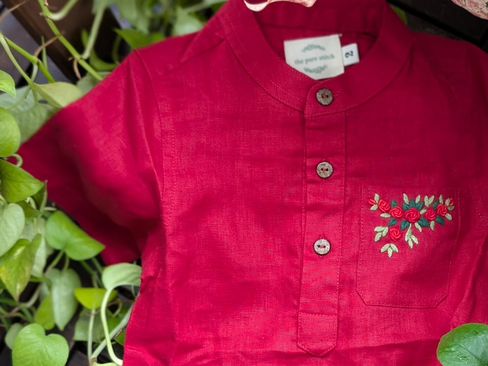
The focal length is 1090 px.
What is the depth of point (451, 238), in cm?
91.2
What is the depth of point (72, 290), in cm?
99.6
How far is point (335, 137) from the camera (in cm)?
88.8
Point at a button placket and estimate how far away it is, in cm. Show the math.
Location: (321, 230)
Edge pixels: (316, 355), (328, 103)
Apparent span = √((328 − 316)² + (355 − 103)²) = 252 px
Real span ≈ 20.6 cm
Distance = focal length × real span ÷ apparent span = 1090 × 20.6 ÷ 252 = 89.1 cm
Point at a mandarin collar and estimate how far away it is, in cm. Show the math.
Location: (313, 24)
Edge pixels: (223, 32), (407, 58)
Apparent span = √((407 − 223)² + (58 − 32)²) = 186 px
Real span ≈ 15.3 cm
Distance = focal length × real span ÷ apparent span = 1090 × 15.3 ÷ 186 = 89.7 cm
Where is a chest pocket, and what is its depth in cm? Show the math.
Location: (407, 245)
Edge pixels: (393, 305), (420, 185)
Apparent span = √((420 − 393)² + (305 − 185)²) = 123 px
Real span ≈ 10.2 cm
Distance = focal length × real span ÷ apparent span = 1090 × 10.2 ÷ 123 = 90.4 cm
